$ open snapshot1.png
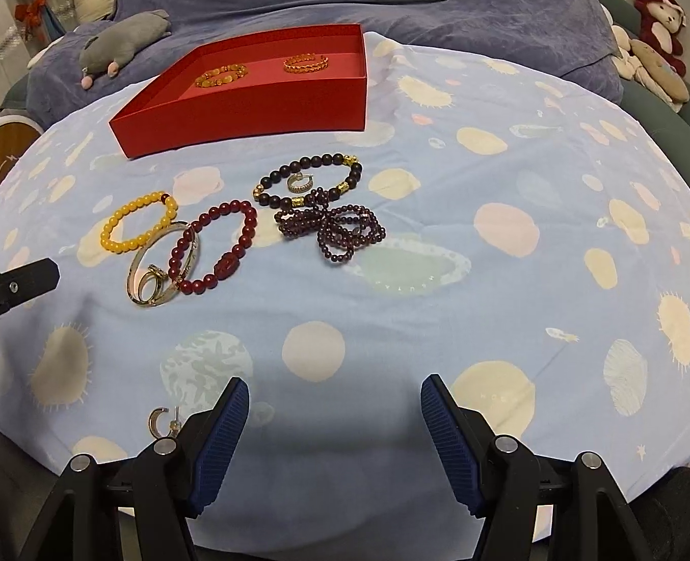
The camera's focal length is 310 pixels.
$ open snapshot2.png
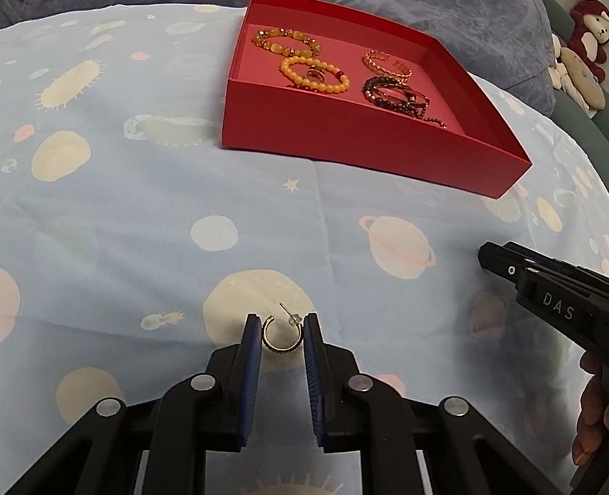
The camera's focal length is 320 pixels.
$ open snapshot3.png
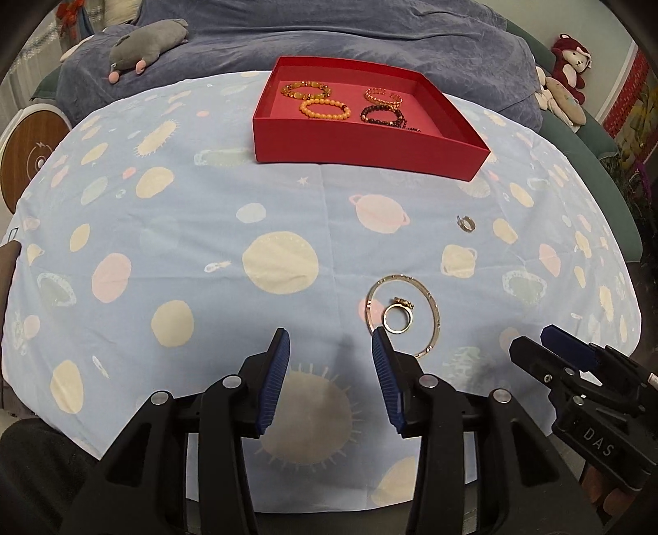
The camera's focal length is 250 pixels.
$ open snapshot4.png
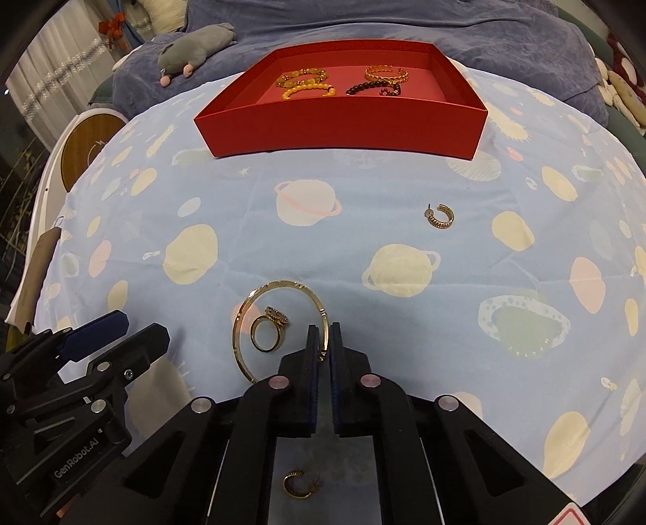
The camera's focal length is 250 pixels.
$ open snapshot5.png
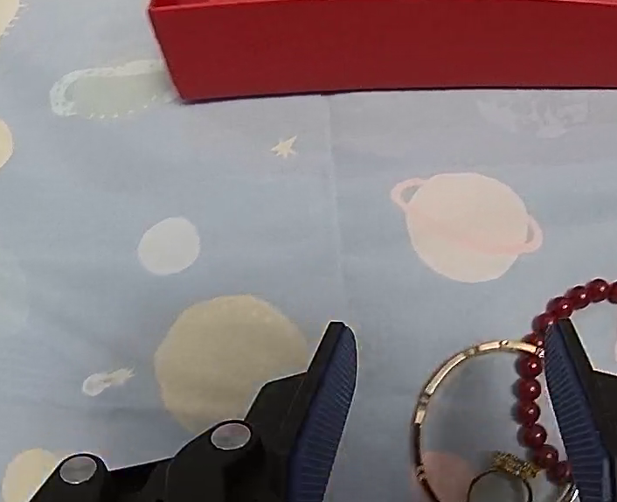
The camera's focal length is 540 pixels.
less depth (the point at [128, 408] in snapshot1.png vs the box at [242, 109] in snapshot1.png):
The point at [128, 408] in snapshot1.png.
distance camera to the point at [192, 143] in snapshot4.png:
9.5 inches.
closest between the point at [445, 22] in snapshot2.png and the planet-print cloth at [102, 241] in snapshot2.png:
The planet-print cloth at [102, 241] in snapshot2.png.
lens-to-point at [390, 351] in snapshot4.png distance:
4.6 inches.
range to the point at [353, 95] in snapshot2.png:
10.3 inches.
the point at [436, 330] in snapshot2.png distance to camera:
6.3 inches.
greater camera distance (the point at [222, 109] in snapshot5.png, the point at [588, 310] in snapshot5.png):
The point at [222, 109] in snapshot5.png.
